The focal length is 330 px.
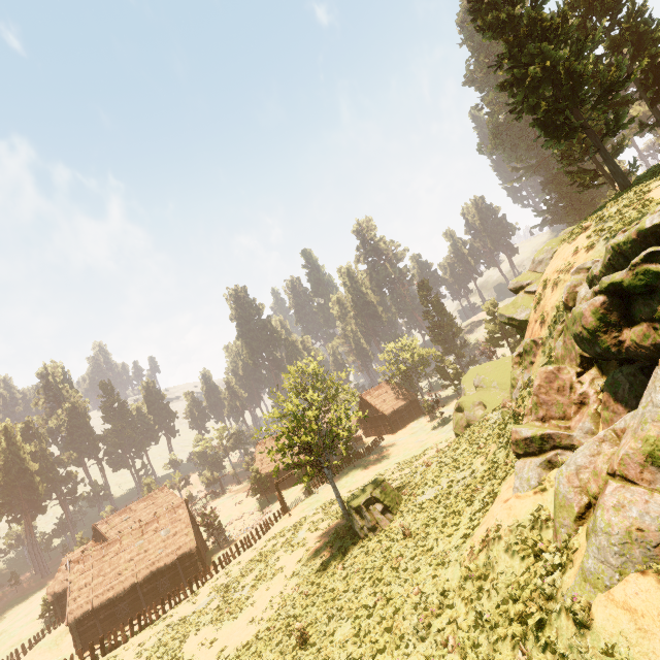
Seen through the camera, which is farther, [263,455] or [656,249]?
[263,455]

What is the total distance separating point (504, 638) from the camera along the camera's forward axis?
8133 mm

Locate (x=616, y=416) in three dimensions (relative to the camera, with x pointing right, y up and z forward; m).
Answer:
(8.05, -2.42, 9.28)

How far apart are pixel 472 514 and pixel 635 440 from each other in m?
9.90

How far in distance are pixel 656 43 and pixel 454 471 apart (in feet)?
96.5

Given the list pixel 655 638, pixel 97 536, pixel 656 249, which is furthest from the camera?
pixel 97 536

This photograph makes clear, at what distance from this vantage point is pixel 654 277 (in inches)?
264

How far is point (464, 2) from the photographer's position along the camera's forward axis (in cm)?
6075

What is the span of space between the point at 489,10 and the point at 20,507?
96119 millimetres

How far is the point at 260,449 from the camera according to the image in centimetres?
5797

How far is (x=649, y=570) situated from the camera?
18.8 feet

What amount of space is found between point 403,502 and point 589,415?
14.0m

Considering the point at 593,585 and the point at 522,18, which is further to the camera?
the point at 522,18

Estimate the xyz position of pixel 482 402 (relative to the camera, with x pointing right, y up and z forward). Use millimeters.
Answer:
(13057, -6241, 28328)

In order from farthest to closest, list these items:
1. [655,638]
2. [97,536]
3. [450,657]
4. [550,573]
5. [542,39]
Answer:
[97,536], [542,39], [450,657], [550,573], [655,638]

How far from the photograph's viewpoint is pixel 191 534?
3809 centimetres

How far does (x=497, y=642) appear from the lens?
8.24m

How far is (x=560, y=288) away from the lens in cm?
1528

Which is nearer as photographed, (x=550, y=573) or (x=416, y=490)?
(x=550, y=573)

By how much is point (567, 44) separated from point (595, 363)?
17.6 meters

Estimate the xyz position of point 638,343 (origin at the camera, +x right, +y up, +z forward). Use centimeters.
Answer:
(723, -33, 772)

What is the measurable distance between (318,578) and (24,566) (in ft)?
295

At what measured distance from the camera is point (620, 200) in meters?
15.3
